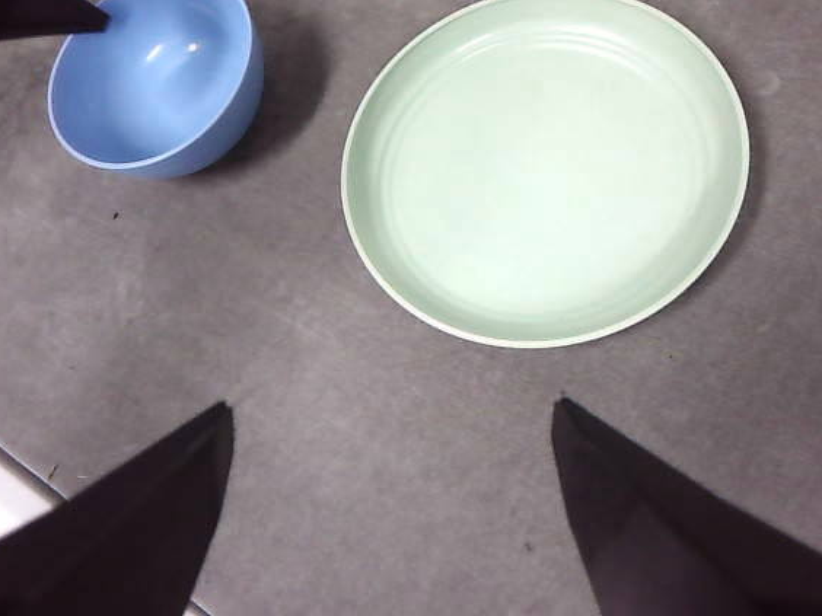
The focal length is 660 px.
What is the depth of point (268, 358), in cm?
36.4
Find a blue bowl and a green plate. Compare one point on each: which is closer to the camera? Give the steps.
Blue bowl: pixel (155, 95), depth ≈ 42.8 cm
Green plate: pixel (547, 153), depth ≈ 35.3 cm
Compare the depths: 35.3 < 42.8
Closer to the camera: green plate
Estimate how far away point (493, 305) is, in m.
0.334
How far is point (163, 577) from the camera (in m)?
0.094
